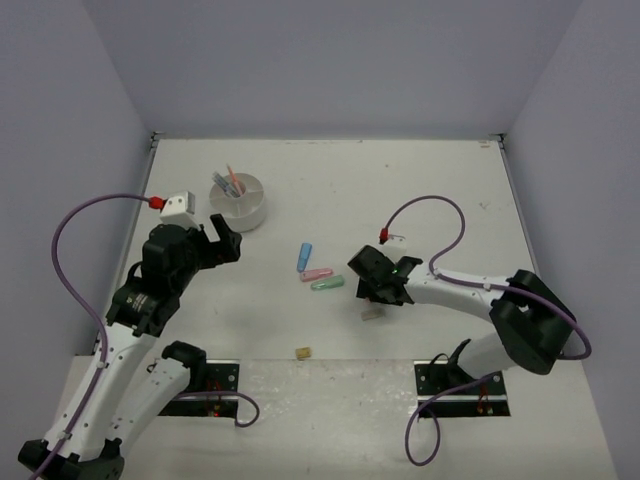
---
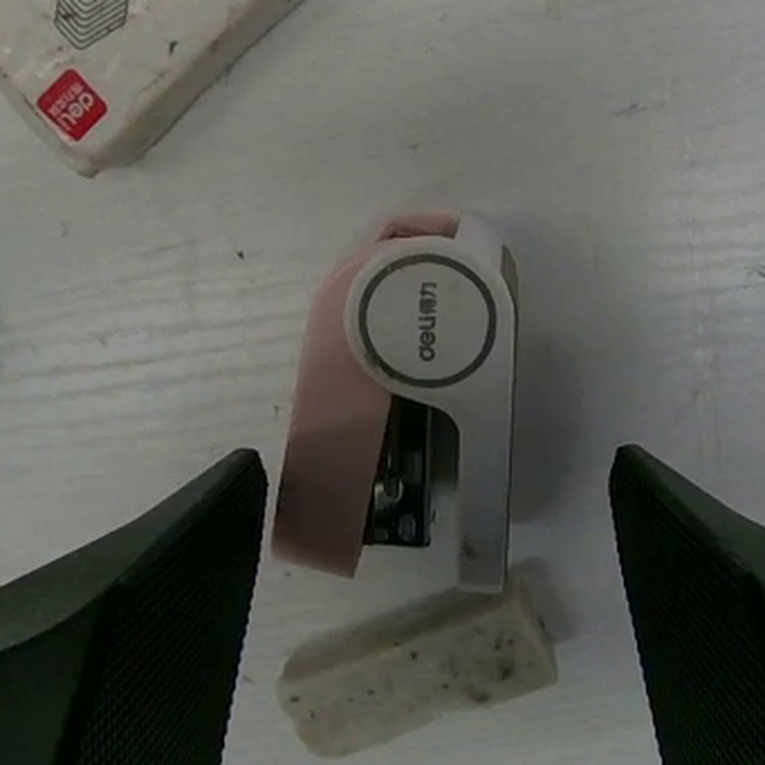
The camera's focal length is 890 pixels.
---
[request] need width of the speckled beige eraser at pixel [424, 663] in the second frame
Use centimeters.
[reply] ~2.2 cm
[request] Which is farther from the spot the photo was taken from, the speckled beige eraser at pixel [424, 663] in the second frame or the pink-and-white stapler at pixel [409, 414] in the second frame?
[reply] the speckled beige eraser
